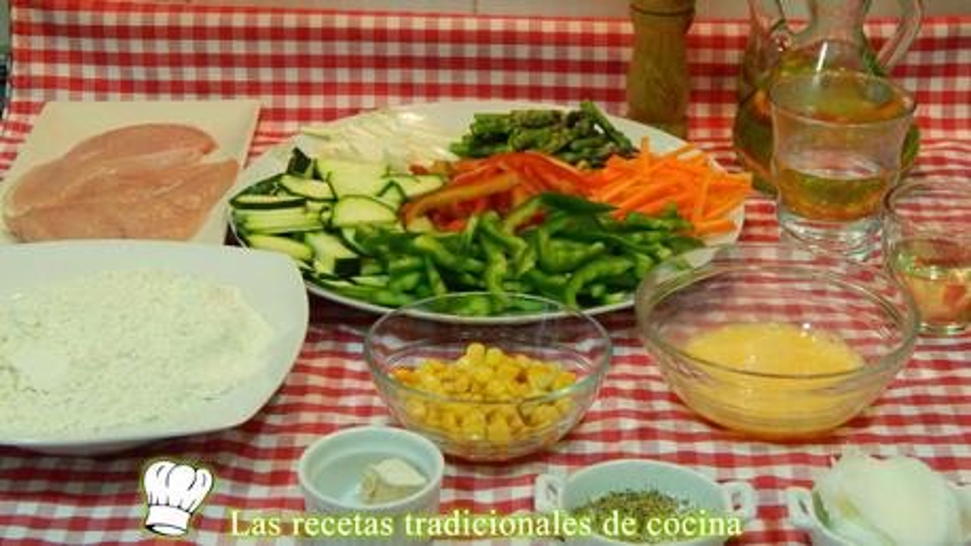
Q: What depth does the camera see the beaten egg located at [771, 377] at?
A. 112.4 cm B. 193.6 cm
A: A
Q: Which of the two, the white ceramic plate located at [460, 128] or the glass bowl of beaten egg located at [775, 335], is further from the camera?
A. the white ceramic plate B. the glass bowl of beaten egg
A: A
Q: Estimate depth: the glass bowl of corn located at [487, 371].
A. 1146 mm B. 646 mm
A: A
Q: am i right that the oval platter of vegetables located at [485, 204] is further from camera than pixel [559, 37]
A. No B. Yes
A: A
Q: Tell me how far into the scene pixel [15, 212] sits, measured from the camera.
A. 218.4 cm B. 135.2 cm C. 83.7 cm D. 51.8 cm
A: B
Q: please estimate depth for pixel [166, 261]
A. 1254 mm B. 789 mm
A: A
